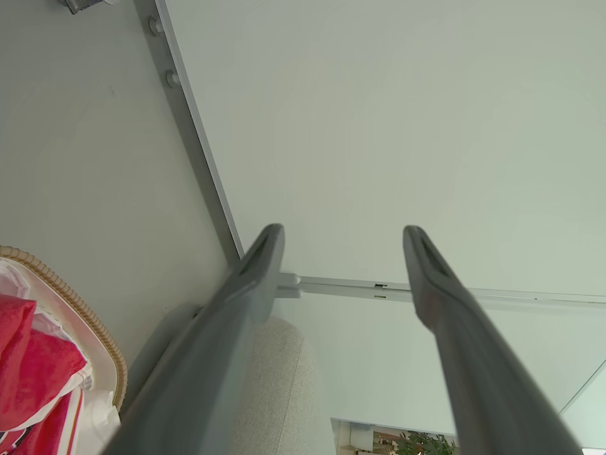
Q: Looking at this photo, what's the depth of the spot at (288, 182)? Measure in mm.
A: The camera is 769mm from the spot at (288, 182).
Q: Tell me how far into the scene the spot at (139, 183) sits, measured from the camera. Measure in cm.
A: Its depth is about 60.8cm.
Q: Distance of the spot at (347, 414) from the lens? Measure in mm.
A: It's 1331mm away.
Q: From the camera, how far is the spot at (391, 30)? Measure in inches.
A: Around 20.9in.
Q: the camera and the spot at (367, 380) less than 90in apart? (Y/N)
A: Y
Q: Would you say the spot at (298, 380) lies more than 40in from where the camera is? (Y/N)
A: N
